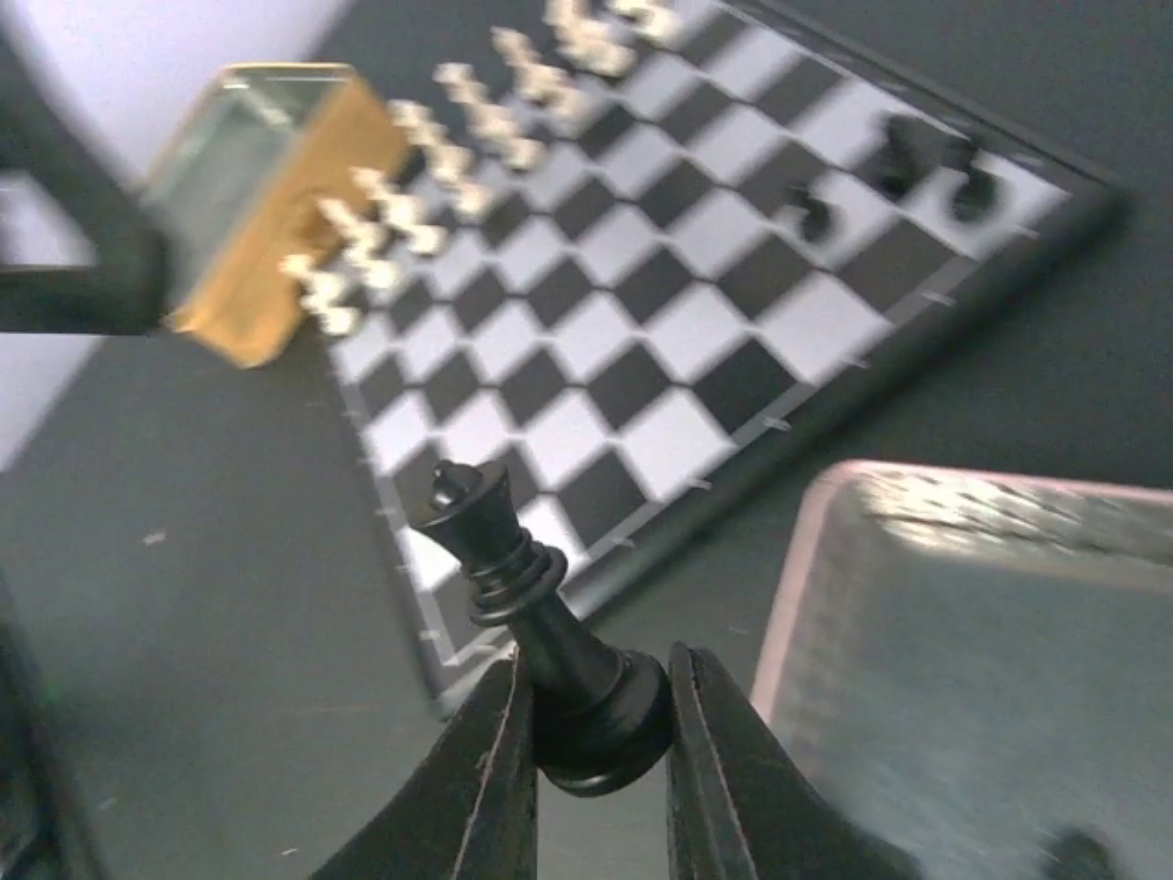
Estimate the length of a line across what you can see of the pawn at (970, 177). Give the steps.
True size ≈ 2.8 cm
Edge pixels: (962, 133), (978, 220)
Apparent size = √((978 - 962)² + (220 - 133)²) = 88 px
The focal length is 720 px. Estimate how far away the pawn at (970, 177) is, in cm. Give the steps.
Distance from the camera = focal length · true size / apparent size = 720 · 2.8 / 88 = 22.9 cm
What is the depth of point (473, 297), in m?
0.34
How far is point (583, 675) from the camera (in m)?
0.09
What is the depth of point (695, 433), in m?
0.25
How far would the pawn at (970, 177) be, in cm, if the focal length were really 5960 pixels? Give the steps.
Distance from the camera = focal length · true size / apparent size = 5960 · 2.8 / 88 = 189.6 cm
